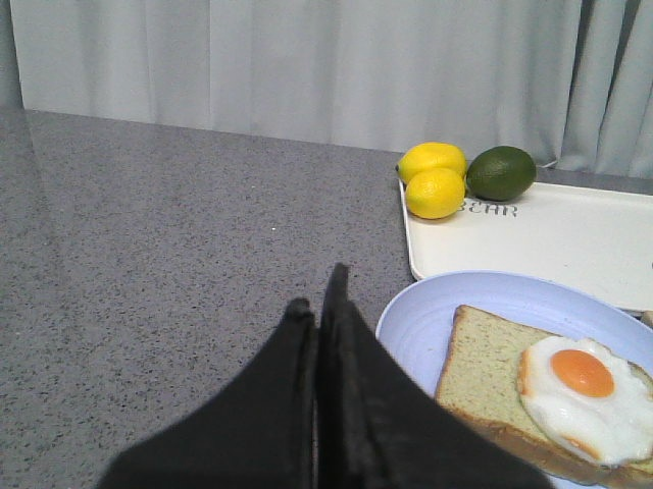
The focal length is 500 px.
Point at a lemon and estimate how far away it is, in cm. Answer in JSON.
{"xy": [436, 191], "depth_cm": 54.2}
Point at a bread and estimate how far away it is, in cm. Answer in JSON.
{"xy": [476, 387], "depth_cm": 32.2}
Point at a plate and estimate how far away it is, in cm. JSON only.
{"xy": [413, 328], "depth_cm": 38.8}
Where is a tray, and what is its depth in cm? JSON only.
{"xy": [579, 238], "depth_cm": 56.1}
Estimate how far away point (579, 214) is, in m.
0.616
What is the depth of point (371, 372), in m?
0.085
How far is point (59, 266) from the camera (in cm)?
43.5
